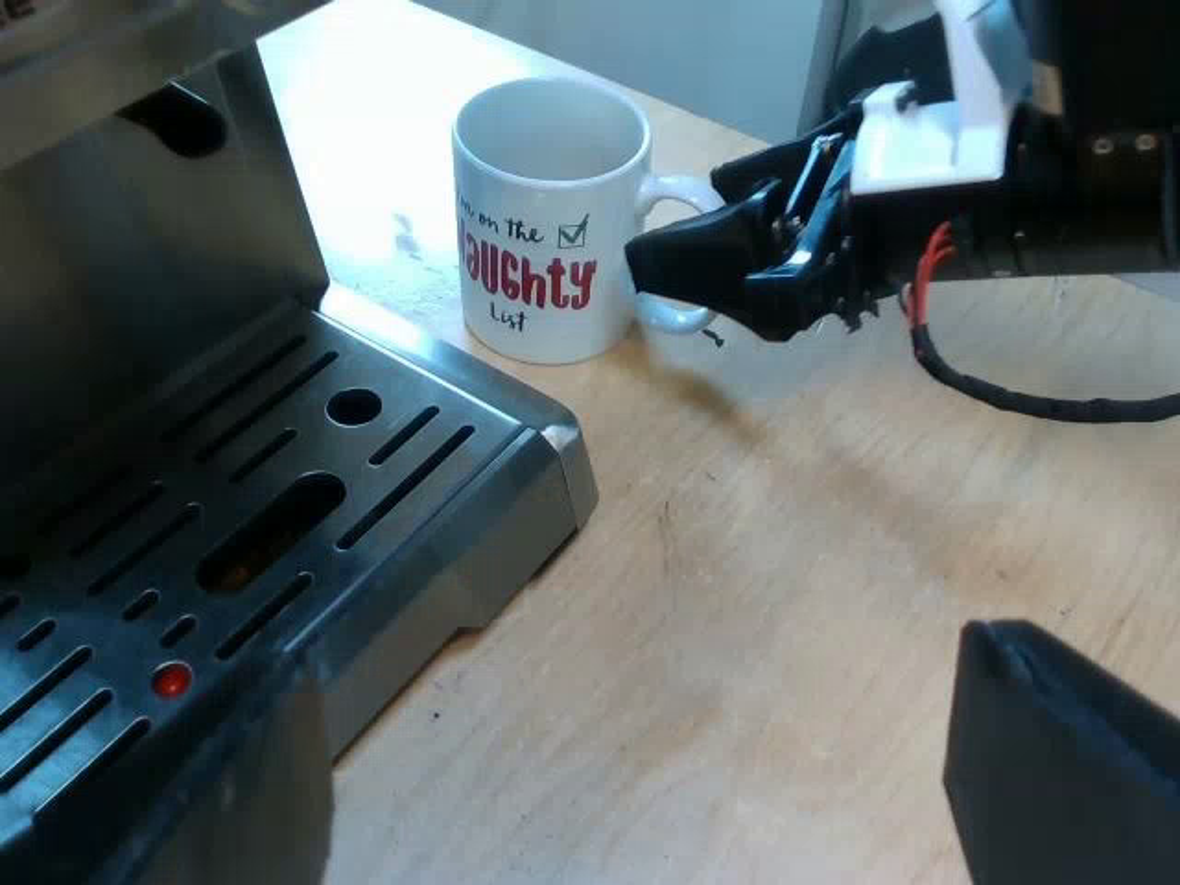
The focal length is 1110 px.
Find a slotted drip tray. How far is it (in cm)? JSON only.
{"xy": [218, 533], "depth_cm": 34.8}
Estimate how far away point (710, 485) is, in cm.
45.0
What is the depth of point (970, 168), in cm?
35.3
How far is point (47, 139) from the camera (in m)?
0.19
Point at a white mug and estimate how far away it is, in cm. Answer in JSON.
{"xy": [563, 271], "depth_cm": 44.9}
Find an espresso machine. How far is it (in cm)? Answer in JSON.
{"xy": [271, 489], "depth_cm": 36.1}
